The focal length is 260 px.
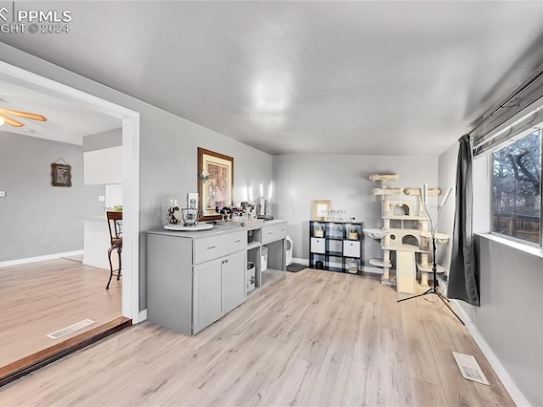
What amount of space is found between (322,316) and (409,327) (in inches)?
34.1

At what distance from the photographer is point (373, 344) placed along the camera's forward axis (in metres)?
2.42

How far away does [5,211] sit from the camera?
14.5 ft

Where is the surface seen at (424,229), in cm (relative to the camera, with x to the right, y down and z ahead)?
(237, 41, 422)

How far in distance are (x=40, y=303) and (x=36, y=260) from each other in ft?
8.54

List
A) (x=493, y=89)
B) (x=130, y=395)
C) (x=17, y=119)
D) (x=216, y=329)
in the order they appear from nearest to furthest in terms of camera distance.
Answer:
(x=130, y=395) → (x=493, y=89) → (x=216, y=329) → (x=17, y=119)

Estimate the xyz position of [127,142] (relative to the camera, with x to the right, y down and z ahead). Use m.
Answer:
(-1.42, -0.60, 2.52)

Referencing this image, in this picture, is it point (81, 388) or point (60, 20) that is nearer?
point (60, 20)

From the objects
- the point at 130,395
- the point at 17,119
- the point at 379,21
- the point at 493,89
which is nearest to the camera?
the point at 379,21

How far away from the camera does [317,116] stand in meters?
2.87

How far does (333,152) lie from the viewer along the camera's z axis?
16.3 feet

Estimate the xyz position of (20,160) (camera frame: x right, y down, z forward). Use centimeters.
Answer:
(-462, -80, 460)

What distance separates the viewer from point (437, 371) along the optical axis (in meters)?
2.06

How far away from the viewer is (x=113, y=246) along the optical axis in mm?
3498

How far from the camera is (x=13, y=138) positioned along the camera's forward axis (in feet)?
14.8

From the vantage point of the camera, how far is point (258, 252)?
150 inches

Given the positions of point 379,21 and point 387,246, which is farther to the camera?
point 387,246

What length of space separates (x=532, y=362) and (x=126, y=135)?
3.53 metres

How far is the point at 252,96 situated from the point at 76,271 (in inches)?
162

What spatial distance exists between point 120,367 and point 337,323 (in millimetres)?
2028

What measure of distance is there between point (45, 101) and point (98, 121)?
0.76 meters

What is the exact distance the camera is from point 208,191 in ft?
11.9
